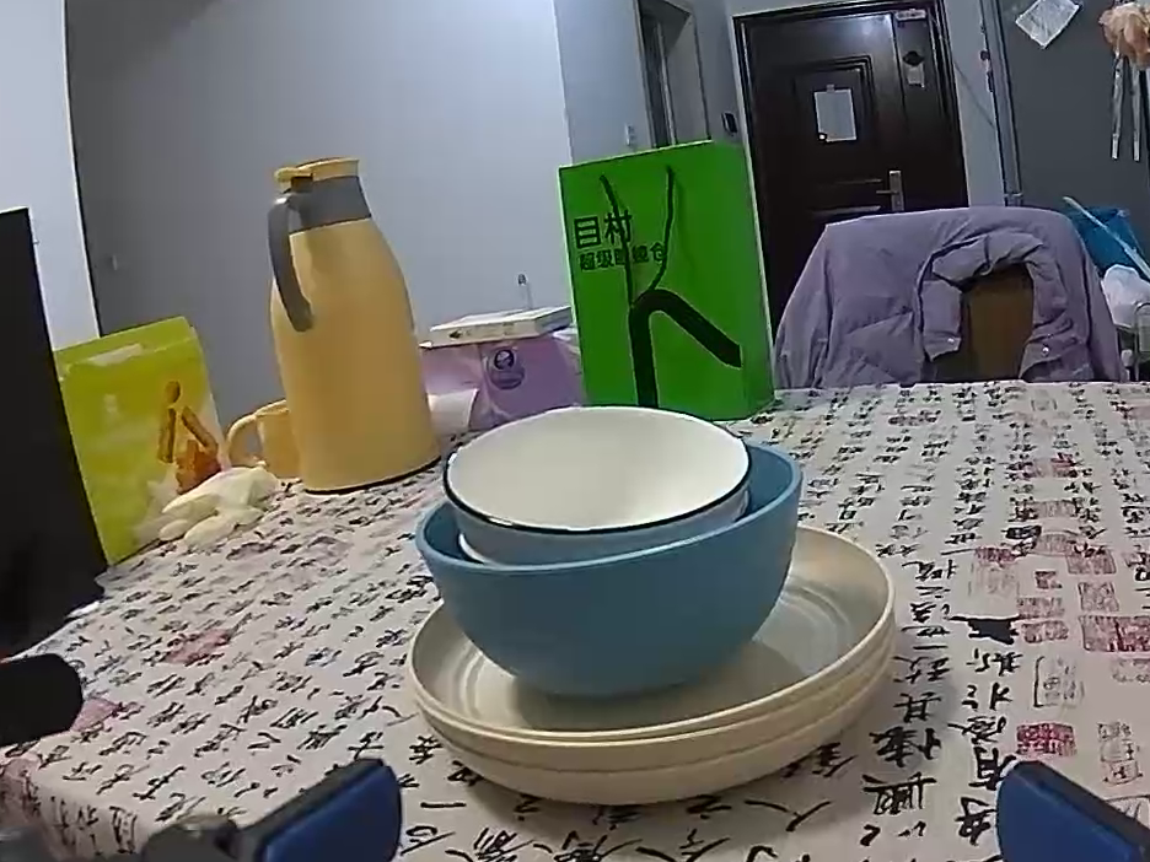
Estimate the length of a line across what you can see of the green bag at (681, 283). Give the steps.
True size ≈ 19.3 cm
Endpoints: (570, 298), (762, 273)
Size in the image = sqrt((762 - 570)^2 + (298 - 273)^2) = 194 px
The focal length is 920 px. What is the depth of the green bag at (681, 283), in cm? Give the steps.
Distance from the camera = focal length * true size / size in the image = 920 * 19.3 / 194 = 91.5 cm
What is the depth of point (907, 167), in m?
4.606
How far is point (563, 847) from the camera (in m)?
0.291
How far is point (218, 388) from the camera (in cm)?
371.1
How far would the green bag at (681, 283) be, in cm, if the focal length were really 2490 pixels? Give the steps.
Distance from the camera = focal length * true size / size in the image = 2490 * 19.3 / 194 = 247.7 cm
